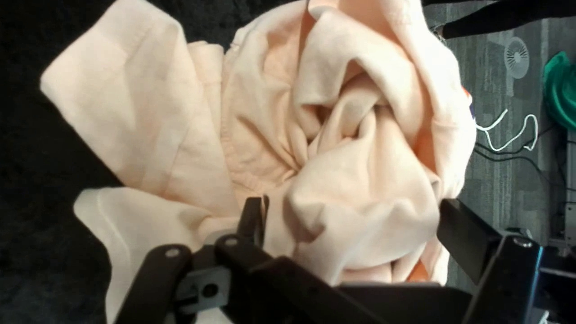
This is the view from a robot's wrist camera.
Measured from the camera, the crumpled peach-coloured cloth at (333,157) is 14 cm away.
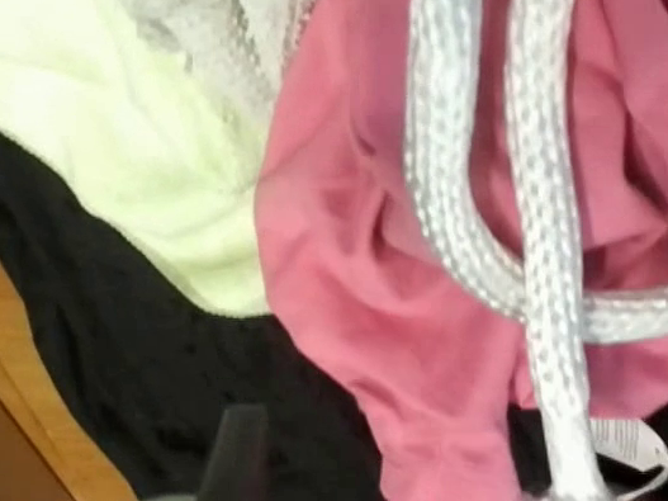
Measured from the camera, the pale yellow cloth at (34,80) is 34 cm away.
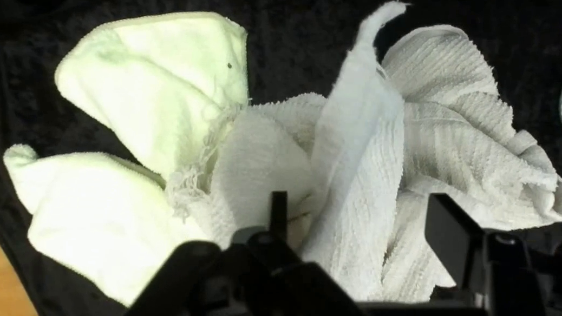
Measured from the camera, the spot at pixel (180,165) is 30 cm away.
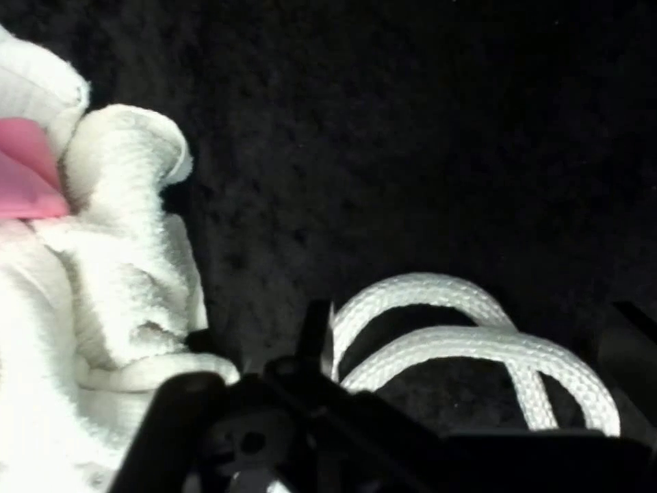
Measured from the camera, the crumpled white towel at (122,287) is 20 cm away.
